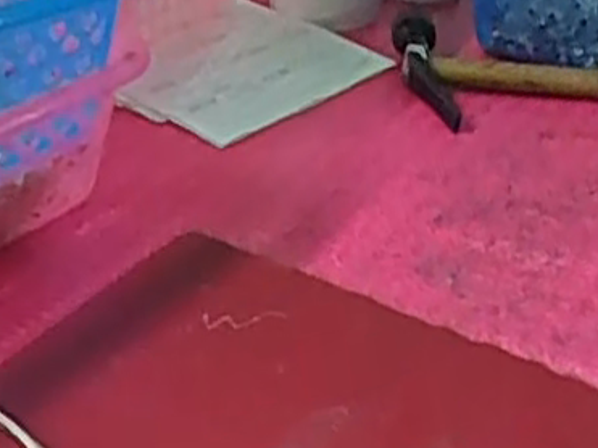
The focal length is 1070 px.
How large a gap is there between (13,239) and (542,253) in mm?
281

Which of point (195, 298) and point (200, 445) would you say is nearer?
point (200, 445)

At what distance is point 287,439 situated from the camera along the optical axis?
16.92 inches

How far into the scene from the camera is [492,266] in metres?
0.579

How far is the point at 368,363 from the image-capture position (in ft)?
1.567

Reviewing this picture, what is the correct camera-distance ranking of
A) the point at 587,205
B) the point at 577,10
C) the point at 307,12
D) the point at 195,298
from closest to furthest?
the point at 195,298 → the point at 587,205 → the point at 577,10 → the point at 307,12

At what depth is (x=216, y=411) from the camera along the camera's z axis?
1.436ft

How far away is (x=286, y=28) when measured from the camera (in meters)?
0.825

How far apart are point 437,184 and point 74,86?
0.232 m

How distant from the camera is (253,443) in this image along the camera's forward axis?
1.396 ft

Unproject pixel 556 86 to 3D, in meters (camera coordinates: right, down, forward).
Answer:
(0.183, -0.098, 0.747)

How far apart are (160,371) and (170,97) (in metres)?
0.301

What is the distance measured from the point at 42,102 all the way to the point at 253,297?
0.430 feet

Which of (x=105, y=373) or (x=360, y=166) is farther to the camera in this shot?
(x=360, y=166)

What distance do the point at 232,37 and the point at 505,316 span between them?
0.364 m

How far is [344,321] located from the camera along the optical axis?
50.7cm

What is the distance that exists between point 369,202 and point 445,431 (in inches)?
8.13

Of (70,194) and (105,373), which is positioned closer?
(105,373)

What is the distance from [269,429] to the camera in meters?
0.432

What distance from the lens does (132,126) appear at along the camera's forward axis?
704mm

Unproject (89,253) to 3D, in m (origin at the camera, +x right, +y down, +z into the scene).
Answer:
(-0.111, 0.016, 0.581)

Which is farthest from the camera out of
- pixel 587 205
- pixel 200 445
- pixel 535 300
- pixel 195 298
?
pixel 587 205

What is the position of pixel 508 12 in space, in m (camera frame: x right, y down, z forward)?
(0.150, -0.152, 0.756)
